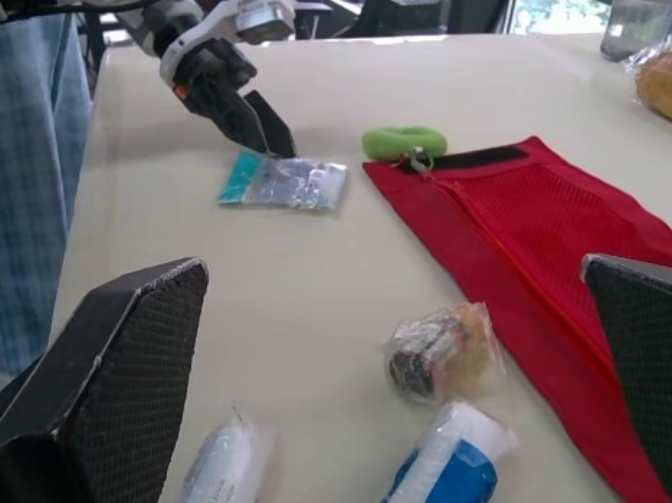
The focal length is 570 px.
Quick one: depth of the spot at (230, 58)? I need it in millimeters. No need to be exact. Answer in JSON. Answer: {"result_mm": 447}
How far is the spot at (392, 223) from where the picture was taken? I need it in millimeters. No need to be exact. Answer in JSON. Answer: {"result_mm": 421}
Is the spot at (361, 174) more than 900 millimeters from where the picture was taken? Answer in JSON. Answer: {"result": false}
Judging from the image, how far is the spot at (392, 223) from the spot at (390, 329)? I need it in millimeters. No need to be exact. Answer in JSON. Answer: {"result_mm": 113}
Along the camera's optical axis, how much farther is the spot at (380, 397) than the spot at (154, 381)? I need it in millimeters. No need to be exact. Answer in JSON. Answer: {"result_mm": 214}
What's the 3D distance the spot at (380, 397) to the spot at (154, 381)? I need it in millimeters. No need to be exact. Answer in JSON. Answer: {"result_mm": 226}
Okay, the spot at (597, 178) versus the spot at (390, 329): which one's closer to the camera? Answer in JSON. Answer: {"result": "spot at (390, 329)"}
